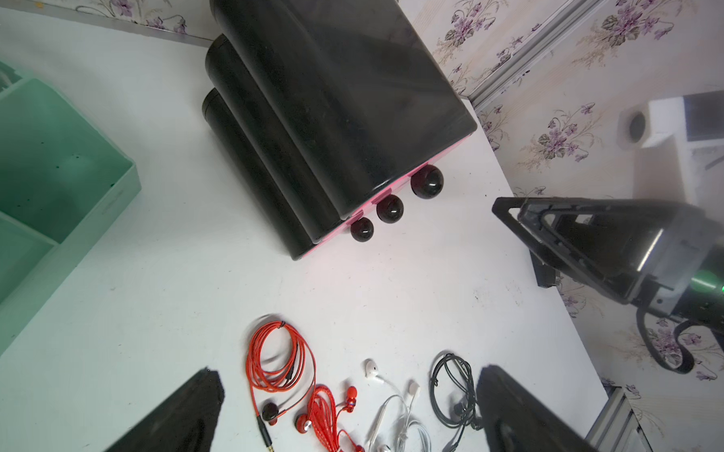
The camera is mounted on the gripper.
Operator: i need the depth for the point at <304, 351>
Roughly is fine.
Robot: approx. 29 cm
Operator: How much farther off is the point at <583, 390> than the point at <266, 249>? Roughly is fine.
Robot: approx. 24 cm
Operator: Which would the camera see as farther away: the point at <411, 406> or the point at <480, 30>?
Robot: the point at <480, 30>
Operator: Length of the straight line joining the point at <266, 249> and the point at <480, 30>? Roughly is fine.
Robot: approx. 62 cm
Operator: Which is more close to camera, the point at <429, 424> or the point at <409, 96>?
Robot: the point at <409, 96>
